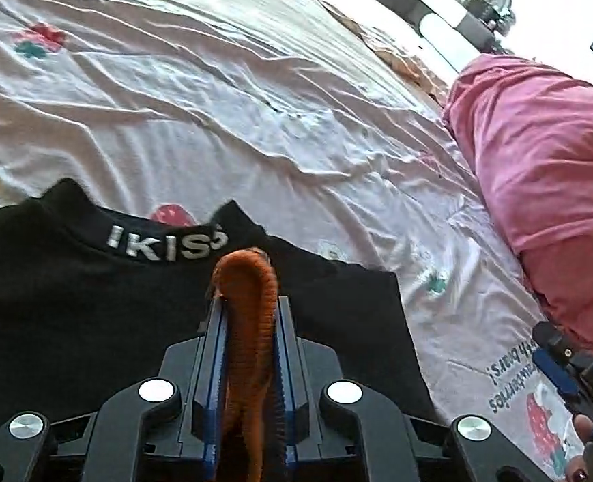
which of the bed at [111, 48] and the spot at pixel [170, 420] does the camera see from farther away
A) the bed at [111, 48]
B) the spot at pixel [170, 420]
A
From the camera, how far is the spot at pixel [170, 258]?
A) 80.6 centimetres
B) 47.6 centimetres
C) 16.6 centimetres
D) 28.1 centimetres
D
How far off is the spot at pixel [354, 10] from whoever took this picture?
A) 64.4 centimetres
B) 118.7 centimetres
B
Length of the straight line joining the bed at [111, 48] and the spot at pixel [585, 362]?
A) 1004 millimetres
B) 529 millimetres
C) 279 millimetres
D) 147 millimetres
B
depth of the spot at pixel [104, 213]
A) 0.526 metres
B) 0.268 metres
B
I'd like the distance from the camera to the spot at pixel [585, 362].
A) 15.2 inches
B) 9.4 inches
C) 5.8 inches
B
